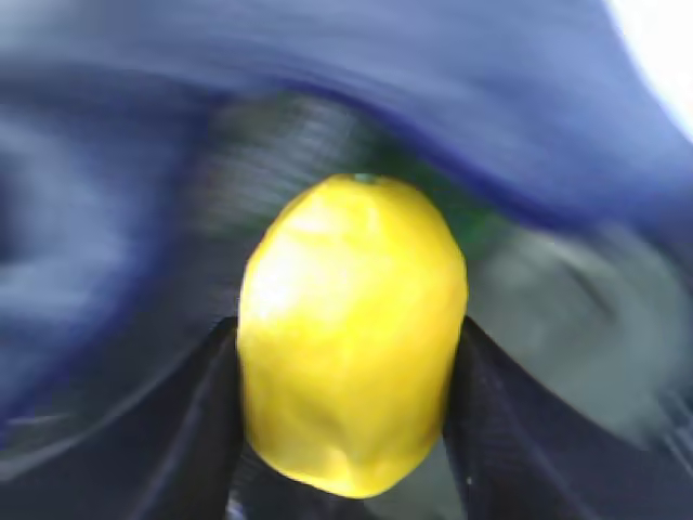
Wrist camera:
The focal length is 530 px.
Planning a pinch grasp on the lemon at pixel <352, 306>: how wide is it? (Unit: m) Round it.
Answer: 0.04 m
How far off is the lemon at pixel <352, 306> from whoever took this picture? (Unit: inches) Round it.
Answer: 4 in
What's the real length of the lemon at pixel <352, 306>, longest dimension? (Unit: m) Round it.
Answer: 0.06 m
